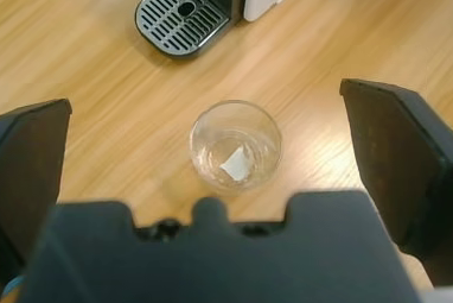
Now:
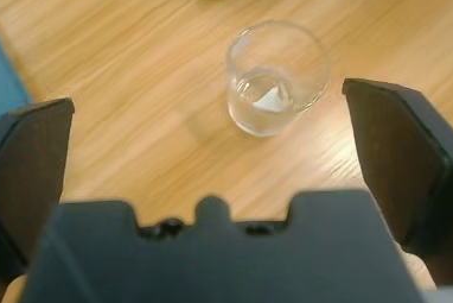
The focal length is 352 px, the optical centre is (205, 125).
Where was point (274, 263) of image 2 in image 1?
on the gripper
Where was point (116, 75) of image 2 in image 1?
[90, 149]
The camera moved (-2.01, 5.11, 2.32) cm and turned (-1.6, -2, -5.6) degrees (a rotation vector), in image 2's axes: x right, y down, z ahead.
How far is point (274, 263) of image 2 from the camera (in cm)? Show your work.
Match in image 1: it moves with the camera, so can't triangulate
Depth ≈ 4.8 cm
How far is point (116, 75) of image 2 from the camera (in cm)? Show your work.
Match in image 1: (90, 149)
Lens distortion: small
Corrected for the turn = (90, 149) rotated by (1.6, 2, 5.6) degrees = (102, 128)
Disparity in y = 128 − 75 = 53 px
Pixels from centre = 128 − 125 = 3 px
Depth = (focal length × move down − pixels from centre × move ahead) / disparity = (352 × 5.11 − 3 × 2.32) / 53 = (1798.72 − 6.96) / 53 = 1791.76 / 53 = 33.8 cm
